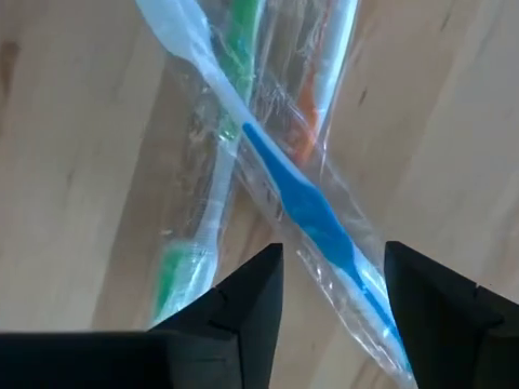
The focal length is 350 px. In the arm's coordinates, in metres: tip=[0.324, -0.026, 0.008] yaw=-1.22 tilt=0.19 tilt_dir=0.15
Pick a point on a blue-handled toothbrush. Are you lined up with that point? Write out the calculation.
Blue-handled toothbrush: pixel (305, 205)
Where the gripper would land: (335, 242)
Offset right in the picture ≈ -0.011 m
Offset up in the picture ≈ 0.014 m
Picture right, in the arm's axes = (cos(yaw), sin(yaw)) = (cos(-1.22), sin(-1.22)) = (0.344, -0.939)
Picture up, in the arm's axes = (-sin(yaw), cos(yaw)) = (0.939, 0.344)
Move = offset right · picture right + offset up · picture up = -0.011 · (0.344, -0.939) + 0.014 · (0.939, 0.344) = (0.009, 0.015) m
Target = tip + move = (0.324, -0.026) + (0.009, 0.015) = (0.333, -0.011) m
Distance to move = √(0.009² + 0.015²) = 0.017 m
Lined up (within 0.02 m)? 0.017 < 0.02, so yes
